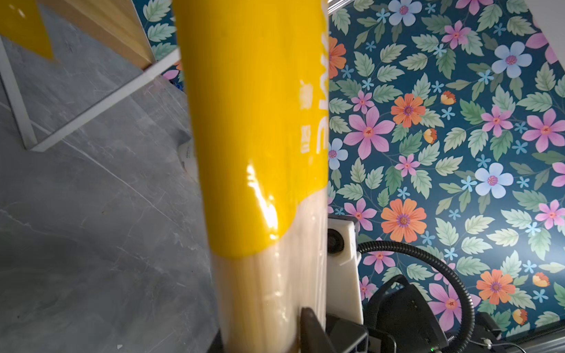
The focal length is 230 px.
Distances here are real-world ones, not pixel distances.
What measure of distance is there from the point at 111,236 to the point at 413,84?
0.775 metres

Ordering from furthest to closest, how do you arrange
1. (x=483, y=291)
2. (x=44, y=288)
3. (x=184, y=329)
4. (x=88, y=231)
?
1. (x=483, y=291)
2. (x=184, y=329)
3. (x=88, y=231)
4. (x=44, y=288)

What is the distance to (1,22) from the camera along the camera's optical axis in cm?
7.6

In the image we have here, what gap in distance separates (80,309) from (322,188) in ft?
0.869

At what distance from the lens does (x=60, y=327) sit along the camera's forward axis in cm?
18.7

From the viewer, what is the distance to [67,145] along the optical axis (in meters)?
0.270

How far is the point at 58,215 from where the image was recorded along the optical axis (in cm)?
22.6

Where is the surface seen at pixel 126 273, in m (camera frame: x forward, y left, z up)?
(0.267, 0.192, -0.112)

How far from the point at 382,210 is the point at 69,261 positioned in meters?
0.684

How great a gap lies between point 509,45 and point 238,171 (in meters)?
0.907

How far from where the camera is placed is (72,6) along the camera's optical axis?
13.7 centimetres

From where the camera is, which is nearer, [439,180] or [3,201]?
[3,201]

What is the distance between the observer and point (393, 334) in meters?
0.224

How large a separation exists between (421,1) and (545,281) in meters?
0.773

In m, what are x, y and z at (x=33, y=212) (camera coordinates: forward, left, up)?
(0.206, 0.237, -0.032)

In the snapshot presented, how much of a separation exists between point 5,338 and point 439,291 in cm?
83.6

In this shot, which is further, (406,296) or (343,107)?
(343,107)

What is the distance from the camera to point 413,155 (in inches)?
26.45

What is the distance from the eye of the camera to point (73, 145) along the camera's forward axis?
27.8cm

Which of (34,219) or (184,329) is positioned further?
(184,329)

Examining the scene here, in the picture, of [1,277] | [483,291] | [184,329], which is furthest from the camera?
[483,291]

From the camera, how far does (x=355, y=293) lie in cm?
18.4

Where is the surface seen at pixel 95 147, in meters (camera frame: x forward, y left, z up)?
(0.309, 0.258, 0.037)
